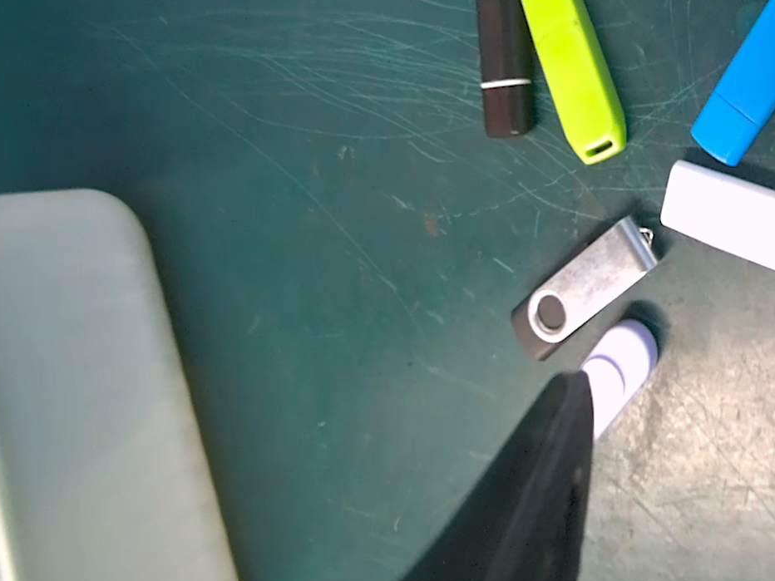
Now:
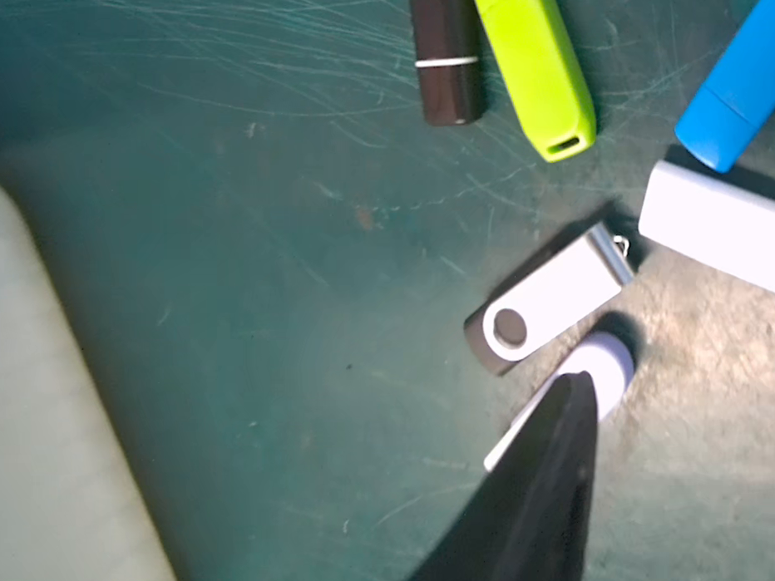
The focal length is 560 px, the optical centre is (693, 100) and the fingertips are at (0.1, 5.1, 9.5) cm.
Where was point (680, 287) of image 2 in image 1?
[698, 277]
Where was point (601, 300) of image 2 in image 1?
[629, 284]
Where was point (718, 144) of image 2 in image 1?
[728, 143]
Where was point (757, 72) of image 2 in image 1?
[757, 79]
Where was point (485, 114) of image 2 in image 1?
[535, 128]
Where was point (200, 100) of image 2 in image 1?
[304, 129]
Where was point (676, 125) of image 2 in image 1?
[692, 129]
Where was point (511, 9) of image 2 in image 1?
[559, 38]
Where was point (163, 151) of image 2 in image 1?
[269, 175]
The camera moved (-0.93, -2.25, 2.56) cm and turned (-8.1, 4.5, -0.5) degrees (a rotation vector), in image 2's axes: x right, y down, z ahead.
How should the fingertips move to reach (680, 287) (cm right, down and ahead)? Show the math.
Same point in image 1: (698, 277)
Lens distortion: small
Corrected for the turn = (698, 277) rotated by (8.1, -4.5, 0.5) degrees = (653, 193)
Disparity in y = 193 - 287 = -94 px
Pixels from centre = 193 - 100 = 93 px
Depth = (focal length * move down - pixels from centre * move ahead) / disparity = (560 * (-2.25) - 93 * 2.56) / (-94) = (-1260 - 238.08) / (-94) = -1498.08 / (-94) = 15.9 cm
Right of the camera ≈ -0.4 cm
Down from the camera ≈ 5.0 cm
From the fingertips = (right, down, depth) - fingertips = (-0.4, 5.0, 15.9) - (0.1, 5.1, 9.5) = (-0.5, -0.1, 6.4) cm
Would closing now pinch that exact spot? no
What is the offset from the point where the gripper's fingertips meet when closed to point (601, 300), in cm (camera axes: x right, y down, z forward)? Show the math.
Same point in image 1: (629, 284)
Lens distortion: small
Corrected for the turn = (629, 284) rotated by (8.1, -4.5, 0.5) degrees = (586, 201)
Disparity in y = 201 - 300 = -99 px
Pixels from centre = 201 - 100 = 101 px
Depth = (focal length * move down - pixels from centre * move ahead) / disparity = (560 * (-2.25) - 101 * 2.56) / (-99) = (-1260 - 258.56) / (-99) = -1518.56 / (-99) = 15.3 cm
Right of the camera ≈ -2.5 cm
Down from the camera ≈ 5.2 cm
From the fingertips = (right, down, depth) - fingertips = (-2.5, 5.2, 15.3) - (0.1, 5.1, 9.5) = (-2.6, 0.1, 5.8) cm
Would closing now pinch that exact spot? no
